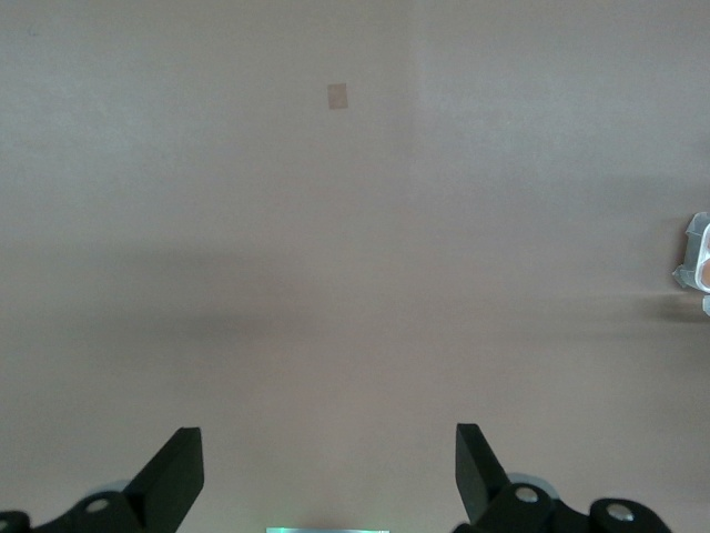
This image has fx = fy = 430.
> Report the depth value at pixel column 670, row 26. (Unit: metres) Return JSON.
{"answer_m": 0.525}
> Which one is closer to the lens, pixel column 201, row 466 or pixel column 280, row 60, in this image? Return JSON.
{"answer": "pixel column 201, row 466"}
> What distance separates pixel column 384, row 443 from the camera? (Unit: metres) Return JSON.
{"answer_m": 0.635}
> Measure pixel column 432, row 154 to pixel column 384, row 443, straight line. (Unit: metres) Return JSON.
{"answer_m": 0.417}
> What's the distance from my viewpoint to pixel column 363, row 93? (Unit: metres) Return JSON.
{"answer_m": 0.536}
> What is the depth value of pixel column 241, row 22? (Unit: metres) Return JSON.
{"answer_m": 0.517}
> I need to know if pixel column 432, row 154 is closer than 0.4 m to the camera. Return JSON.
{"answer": false}
